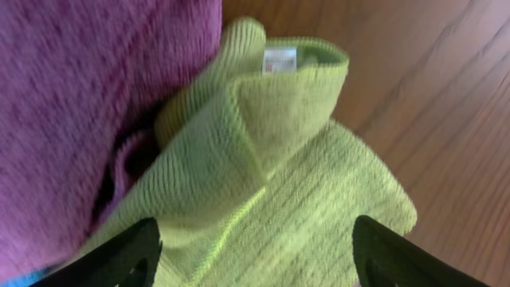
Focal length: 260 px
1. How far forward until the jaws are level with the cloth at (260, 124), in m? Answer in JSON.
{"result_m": 0.029}
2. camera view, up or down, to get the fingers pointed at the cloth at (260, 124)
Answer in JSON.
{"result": "up"}
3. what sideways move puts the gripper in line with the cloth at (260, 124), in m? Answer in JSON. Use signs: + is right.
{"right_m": 0.003}
